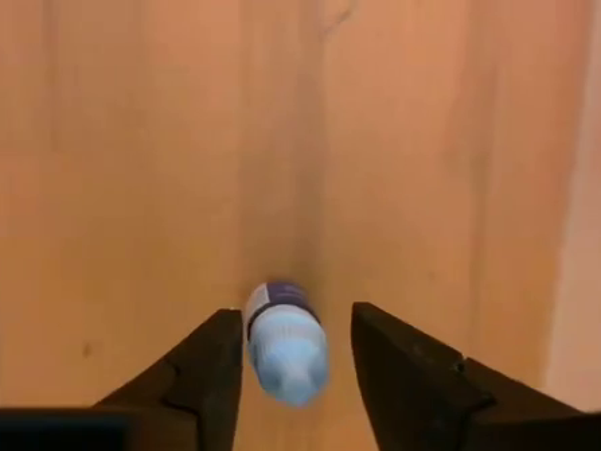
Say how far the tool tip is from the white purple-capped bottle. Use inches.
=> approximately 0.7 inches
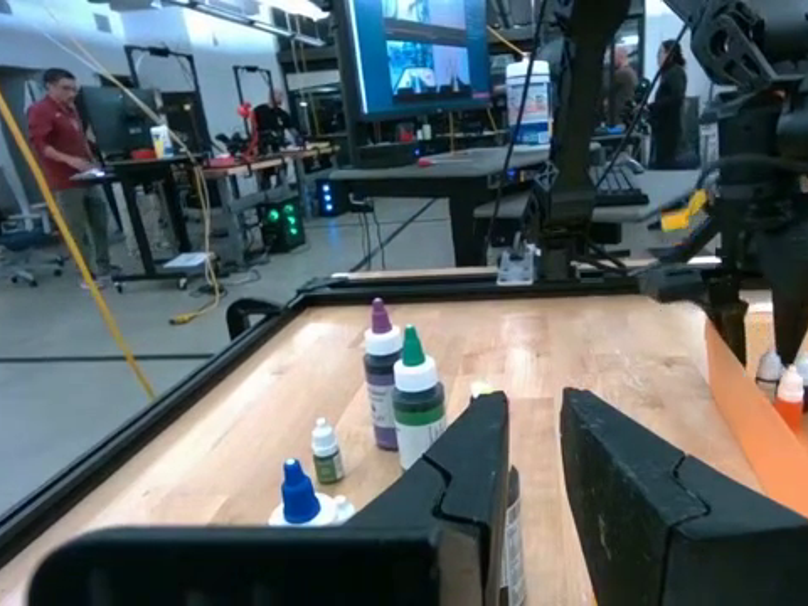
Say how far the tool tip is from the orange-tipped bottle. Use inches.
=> approximately 15.6 inches
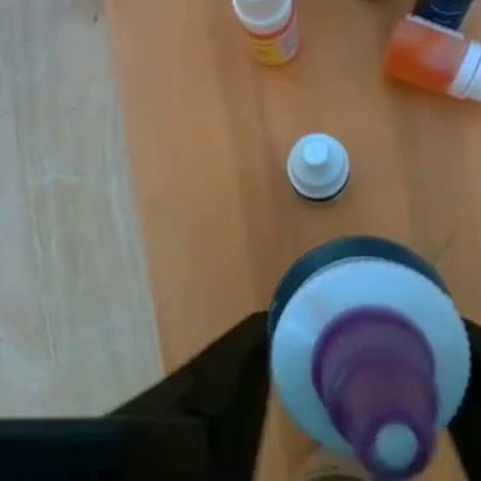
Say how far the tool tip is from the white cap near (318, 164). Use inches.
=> approximately 1.6 inches
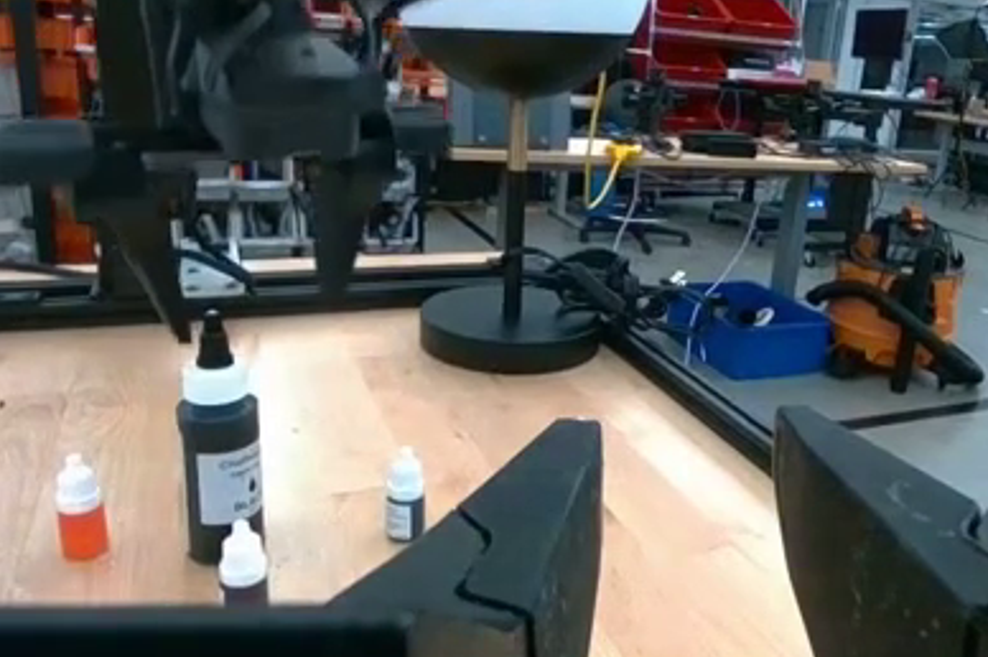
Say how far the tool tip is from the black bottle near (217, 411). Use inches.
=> approximately 12.8 inches
